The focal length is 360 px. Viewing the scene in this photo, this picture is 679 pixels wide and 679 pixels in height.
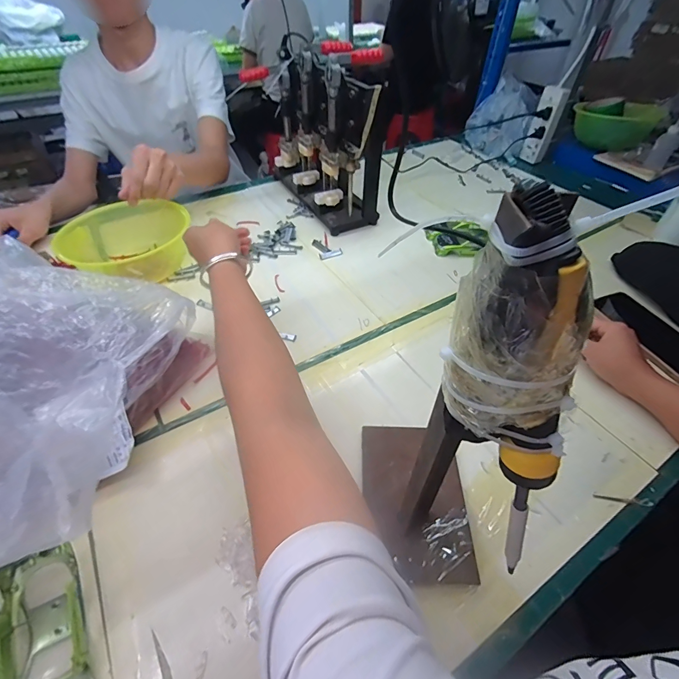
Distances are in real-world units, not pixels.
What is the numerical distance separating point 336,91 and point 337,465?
0.555m

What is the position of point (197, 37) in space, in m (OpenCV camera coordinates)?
(-0.311, -0.658, 0.791)

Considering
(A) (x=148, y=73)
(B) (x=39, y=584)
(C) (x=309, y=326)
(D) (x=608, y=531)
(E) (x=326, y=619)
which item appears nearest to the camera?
(E) (x=326, y=619)

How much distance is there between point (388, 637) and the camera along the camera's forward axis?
16.9cm

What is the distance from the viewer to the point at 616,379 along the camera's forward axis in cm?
45.1

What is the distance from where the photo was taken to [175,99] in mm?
832

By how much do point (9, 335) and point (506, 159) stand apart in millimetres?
1047

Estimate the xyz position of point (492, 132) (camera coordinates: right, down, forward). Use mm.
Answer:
(409, -554, 970)

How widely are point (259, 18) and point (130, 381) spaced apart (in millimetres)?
1929

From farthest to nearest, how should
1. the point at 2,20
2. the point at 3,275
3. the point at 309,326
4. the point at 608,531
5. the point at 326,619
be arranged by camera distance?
the point at 2,20
the point at 309,326
the point at 608,531
the point at 3,275
the point at 326,619

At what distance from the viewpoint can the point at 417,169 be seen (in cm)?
82.8

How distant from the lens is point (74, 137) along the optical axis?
84.7 centimetres

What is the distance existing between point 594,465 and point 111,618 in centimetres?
48.8

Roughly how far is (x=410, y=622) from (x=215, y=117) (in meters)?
0.954

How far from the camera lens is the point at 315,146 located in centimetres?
67.6

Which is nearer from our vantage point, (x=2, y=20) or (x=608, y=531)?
(x=608, y=531)

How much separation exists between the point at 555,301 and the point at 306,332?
419mm

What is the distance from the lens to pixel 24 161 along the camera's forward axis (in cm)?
165.1

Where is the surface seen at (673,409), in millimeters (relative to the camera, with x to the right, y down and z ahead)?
(369, 77, 401)

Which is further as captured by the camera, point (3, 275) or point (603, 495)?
point (603, 495)

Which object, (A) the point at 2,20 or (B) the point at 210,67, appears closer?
(B) the point at 210,67

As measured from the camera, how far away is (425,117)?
2.237 metres

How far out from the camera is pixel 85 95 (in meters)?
0.817
